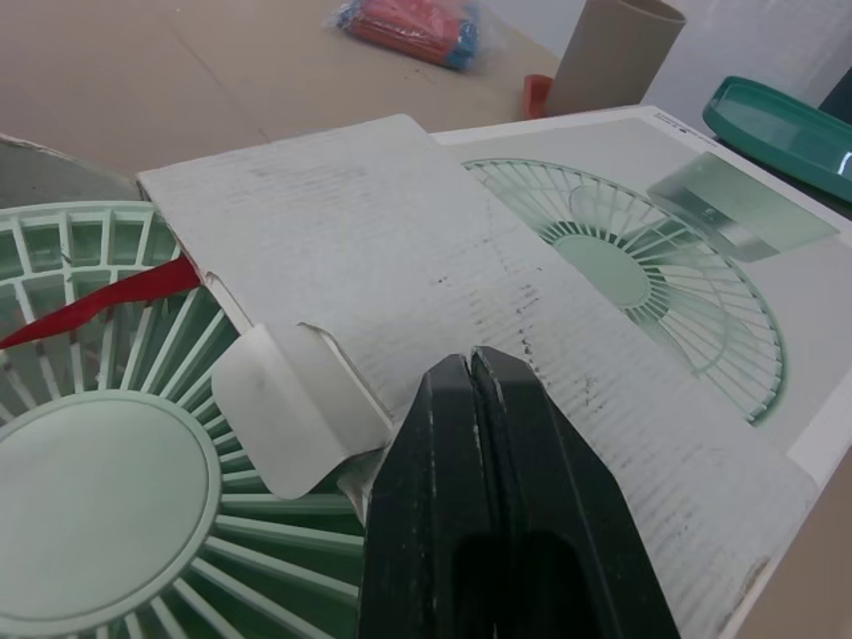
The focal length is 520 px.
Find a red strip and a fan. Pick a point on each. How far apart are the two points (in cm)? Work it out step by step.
Red strip: pixel (176, 276), depth ≈ 11.1 cm
Fan: pixel (652, 265), depth ≈ 15.2 cm
Gap in the image plane ≈ 12.0 cm
Depth gap = 15.2 − 11.1 = 4.1 cm
Total distance = √(gap in the image plane² + depth gap²) = √(12.0² + 4.1²) = 12.7 cm
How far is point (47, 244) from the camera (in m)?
0.115
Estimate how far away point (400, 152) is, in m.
0.155
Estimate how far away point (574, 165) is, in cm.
18.6
